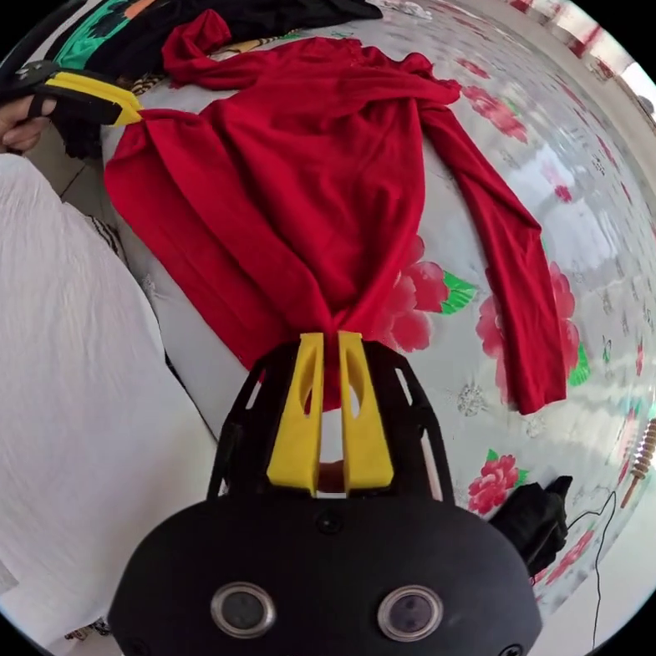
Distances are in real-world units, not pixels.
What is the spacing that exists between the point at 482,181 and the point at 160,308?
504mm

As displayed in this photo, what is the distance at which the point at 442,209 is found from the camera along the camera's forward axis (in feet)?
0.961

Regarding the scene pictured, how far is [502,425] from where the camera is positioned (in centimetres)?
27.9

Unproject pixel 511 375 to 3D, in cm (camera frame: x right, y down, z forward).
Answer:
(27.5, 6.7, 28.5)

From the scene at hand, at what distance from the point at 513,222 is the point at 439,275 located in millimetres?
186

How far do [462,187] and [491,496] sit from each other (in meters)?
0.493

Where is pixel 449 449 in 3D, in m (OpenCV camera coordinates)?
(0.168, 0.164, 0.272)

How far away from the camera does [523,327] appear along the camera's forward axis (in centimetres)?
28.9

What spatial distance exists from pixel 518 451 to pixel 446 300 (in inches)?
11.13

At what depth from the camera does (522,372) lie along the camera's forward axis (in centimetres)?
27.5

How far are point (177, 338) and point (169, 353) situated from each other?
2.4cm

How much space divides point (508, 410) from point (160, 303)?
52.0 centimetres

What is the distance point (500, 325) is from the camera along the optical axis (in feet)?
0.943

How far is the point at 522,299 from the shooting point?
0.289 metres

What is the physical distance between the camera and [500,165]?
12.13 inches

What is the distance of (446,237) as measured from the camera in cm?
29.0

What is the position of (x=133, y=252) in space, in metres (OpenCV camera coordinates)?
(-0.288, -0.116, 0.267)

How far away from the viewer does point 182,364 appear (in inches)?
10.20
